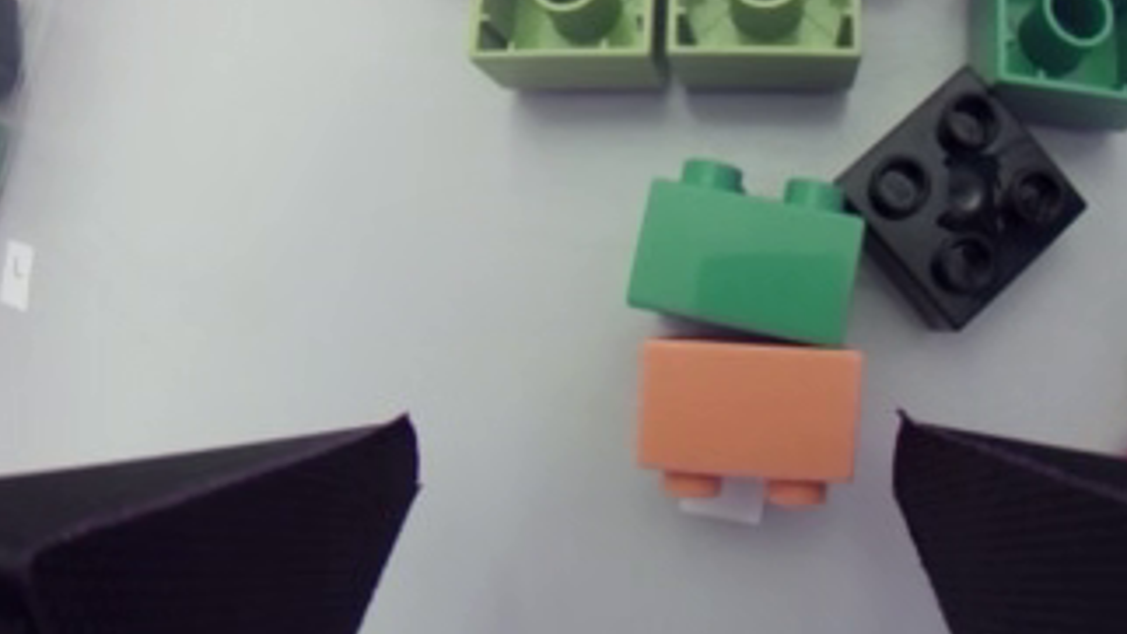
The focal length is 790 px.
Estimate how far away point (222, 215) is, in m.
0.161
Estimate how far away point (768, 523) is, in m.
0.137
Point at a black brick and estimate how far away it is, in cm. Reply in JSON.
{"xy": [960, 197], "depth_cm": 12.1}
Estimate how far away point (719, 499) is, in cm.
13.8
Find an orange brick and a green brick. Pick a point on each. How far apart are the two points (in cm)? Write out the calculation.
Orange brick: at (747, 411), depth ~ 10.9 cm
Green brick: at (747, 246), depth ~ 11.2 cm
Gap in the image plane ~ 2.3 cm
Depth gap = 11.2 - 10.9 = 0.3 cm
Straight-line distance = sqrt(gap in the image plane**2 + depth gap**2) = sqrt(2.3**2 + 0.3**2) = 2.3 cm
